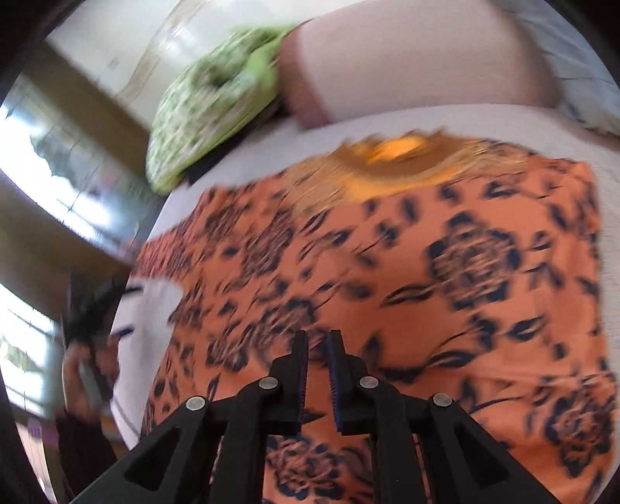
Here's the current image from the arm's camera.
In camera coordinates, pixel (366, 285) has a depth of 16.1 centimeters.
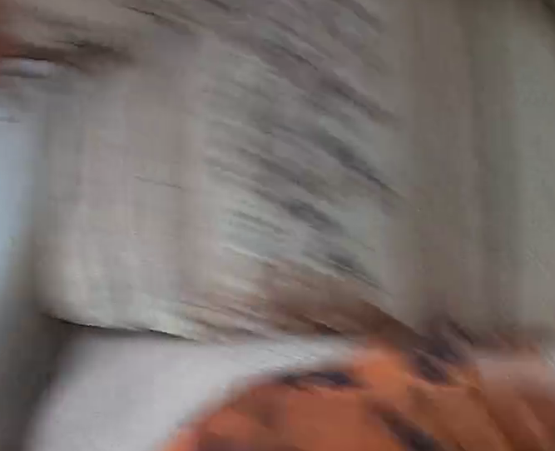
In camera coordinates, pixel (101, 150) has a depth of 19.9 centimeters.
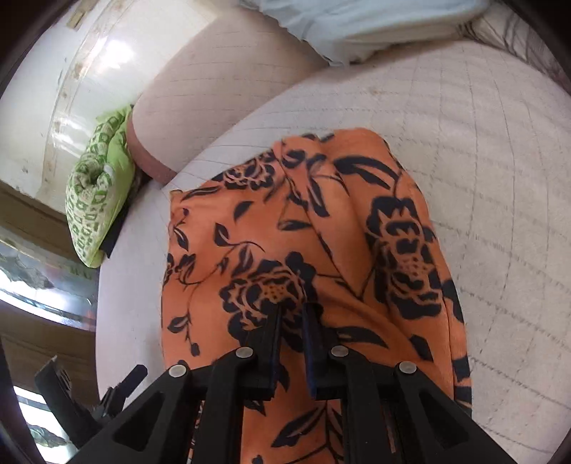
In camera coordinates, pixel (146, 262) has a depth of 36.1 centimeters.
